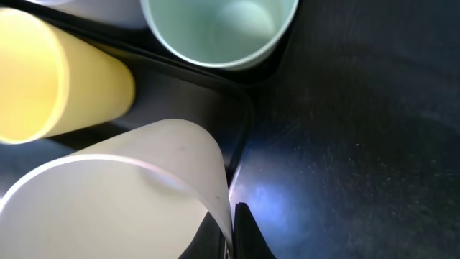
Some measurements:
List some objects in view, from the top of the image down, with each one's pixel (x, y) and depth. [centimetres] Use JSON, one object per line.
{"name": "black tray", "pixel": [143, 41], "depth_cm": 18.8}
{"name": "black tray", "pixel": [165, 88], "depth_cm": 19.3}

